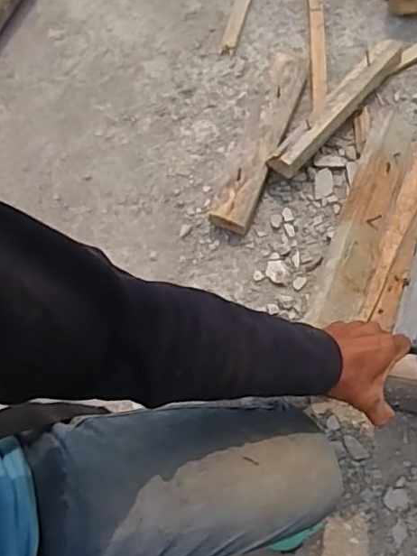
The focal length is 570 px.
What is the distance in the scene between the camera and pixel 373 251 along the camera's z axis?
30.64 inches

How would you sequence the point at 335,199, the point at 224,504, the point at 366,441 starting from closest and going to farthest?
the point at 224,504 → the point at 366,441 → the point at 335,199

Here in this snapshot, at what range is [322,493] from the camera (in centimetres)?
56.3

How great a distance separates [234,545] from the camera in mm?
552

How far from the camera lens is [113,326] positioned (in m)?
0.384

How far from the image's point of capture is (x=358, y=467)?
28.80 inches

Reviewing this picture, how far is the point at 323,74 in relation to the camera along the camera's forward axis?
0.940m

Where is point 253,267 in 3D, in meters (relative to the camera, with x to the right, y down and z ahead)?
(0.071, -0.013, 0.845)

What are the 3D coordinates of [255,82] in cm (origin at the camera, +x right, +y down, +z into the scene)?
(8.4, -31.6, 94.8)

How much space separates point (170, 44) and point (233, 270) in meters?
0.417

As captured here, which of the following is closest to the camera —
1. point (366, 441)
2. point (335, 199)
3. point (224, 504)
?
point (224, 504)

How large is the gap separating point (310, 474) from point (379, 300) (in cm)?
27.9

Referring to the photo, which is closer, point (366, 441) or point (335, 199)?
point (366, 441)

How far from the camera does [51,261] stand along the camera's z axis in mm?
346

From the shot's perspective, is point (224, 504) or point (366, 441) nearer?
point (224, 504)

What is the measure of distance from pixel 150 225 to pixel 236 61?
320 millimetres

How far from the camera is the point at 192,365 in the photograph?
1.425ft

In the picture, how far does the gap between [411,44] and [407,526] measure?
751mm

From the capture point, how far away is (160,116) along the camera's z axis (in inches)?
37.40

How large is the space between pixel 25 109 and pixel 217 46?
0.329m

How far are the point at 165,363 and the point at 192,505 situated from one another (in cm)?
18.4

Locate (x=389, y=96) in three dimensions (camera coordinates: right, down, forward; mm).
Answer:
(299, -294, 918)
